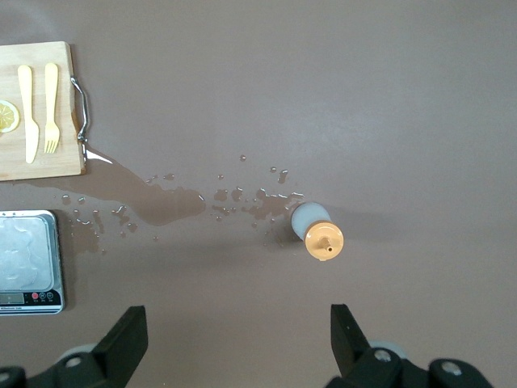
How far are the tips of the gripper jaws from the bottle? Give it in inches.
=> 11.1
